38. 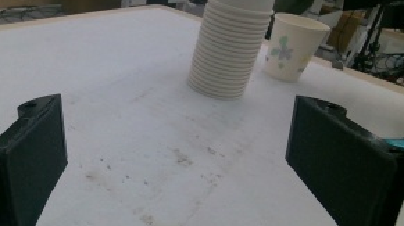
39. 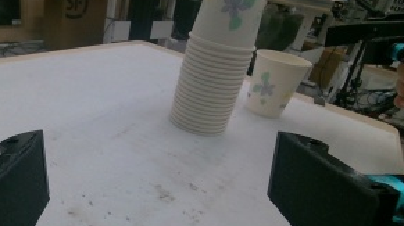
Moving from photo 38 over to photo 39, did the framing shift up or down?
up
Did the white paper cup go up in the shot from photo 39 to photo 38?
yes
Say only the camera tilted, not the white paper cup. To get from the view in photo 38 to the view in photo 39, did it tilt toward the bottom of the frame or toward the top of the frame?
toward the top of the frame
